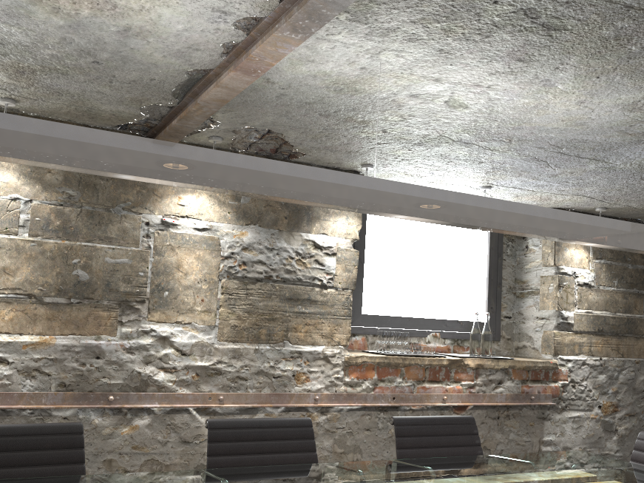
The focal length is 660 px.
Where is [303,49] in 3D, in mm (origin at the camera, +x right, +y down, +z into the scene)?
(-62, -637, 2181)

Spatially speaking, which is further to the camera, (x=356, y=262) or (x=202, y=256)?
(x=356, y=262)

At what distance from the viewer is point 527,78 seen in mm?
2332

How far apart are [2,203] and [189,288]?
3.20 ft

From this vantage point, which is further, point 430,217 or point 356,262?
point 356,262

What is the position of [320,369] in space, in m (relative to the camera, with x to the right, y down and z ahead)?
(-0.01, 0.73, 3.71)

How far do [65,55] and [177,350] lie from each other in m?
1.60

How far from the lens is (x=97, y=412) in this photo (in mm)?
3150

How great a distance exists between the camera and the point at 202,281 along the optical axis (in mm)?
3442

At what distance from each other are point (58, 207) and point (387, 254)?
7.13 feet

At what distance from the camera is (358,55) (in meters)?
2.21

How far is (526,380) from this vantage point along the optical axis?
4.42 m

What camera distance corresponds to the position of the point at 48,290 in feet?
10.1

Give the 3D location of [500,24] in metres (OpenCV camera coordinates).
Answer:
(0.52, -0.63, 1.93)

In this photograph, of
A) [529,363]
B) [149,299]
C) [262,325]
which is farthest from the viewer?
[529,363]

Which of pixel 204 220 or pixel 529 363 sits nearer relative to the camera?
pixel 204 220

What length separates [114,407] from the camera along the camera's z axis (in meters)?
3.12

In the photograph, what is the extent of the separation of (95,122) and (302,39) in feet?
5.47

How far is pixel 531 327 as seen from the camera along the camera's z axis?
476 cm

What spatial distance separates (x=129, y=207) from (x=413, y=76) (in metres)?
1.65

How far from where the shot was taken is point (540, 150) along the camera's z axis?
3242 mm

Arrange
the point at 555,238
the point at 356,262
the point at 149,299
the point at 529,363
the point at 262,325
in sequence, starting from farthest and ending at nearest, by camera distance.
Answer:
the point at 529,363 → the point at 356,262 → the point at 262,325 → the point at 149,299 → the point at 555,238

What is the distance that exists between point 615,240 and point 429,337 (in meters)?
2.01
